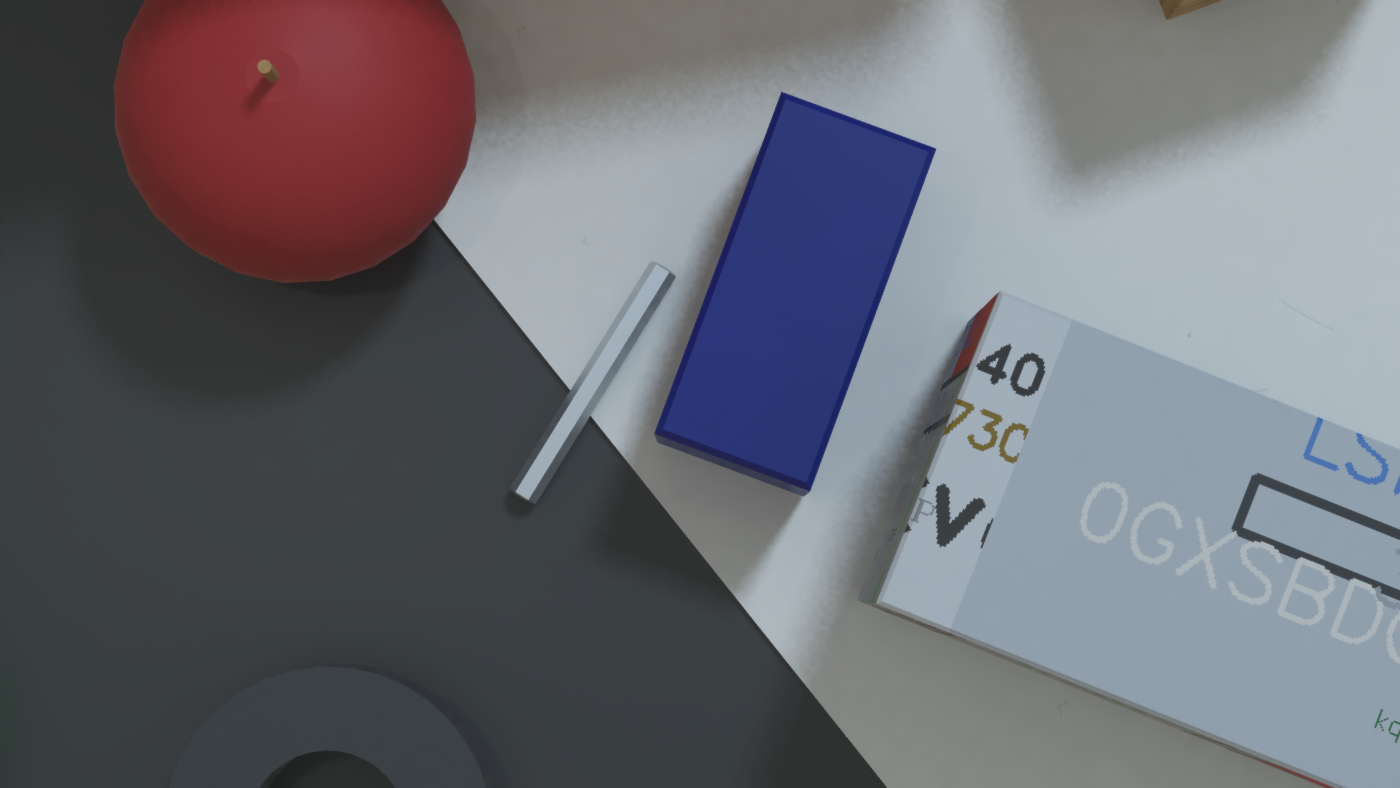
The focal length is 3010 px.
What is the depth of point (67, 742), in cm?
61.5
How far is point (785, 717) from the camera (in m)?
0.615
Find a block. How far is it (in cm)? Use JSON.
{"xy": [794, 294], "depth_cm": 57.7}
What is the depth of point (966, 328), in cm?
61.1
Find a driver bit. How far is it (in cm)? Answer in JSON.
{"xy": [592, 382], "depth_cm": 61.2}
